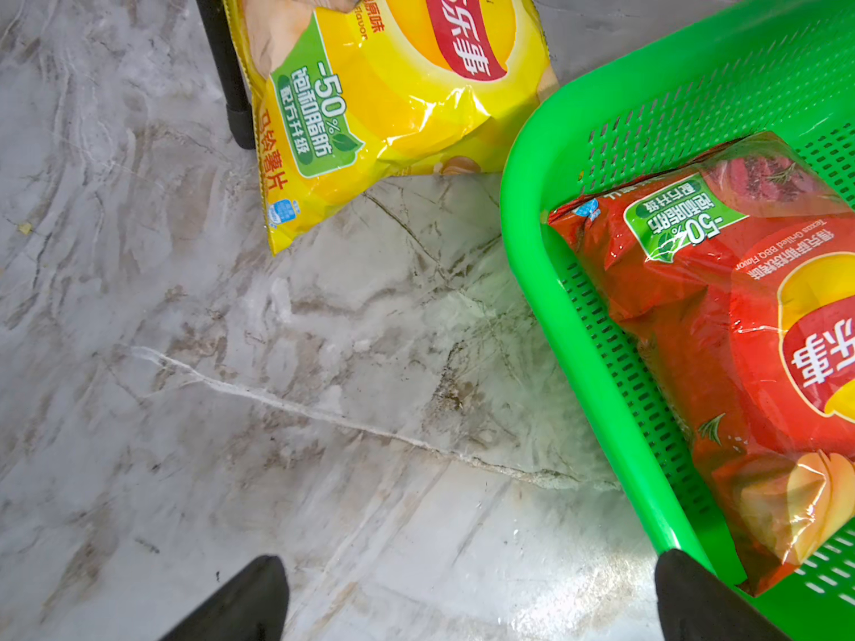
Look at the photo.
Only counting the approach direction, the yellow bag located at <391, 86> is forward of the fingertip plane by 0.163 m.
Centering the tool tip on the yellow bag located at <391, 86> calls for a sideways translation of 0.039 m left.
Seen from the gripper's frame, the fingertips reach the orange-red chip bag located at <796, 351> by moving 0.145 m right, 0.013 m up and 0.089 m forward.
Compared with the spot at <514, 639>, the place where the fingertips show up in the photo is higher.
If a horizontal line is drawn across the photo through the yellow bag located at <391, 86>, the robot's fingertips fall below it.
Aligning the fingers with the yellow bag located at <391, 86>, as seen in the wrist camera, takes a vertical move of 0.114 m up.
